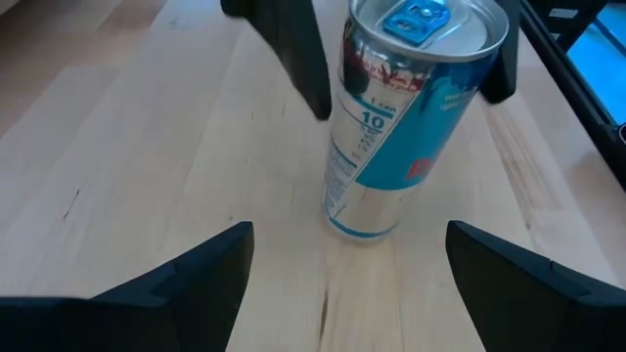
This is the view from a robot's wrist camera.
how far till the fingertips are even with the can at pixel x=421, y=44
roughly 0.8 cm
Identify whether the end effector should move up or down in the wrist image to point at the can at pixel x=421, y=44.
up
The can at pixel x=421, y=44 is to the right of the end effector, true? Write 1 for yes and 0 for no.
1
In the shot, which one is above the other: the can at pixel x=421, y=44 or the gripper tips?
the can at pixel x=421, y=44
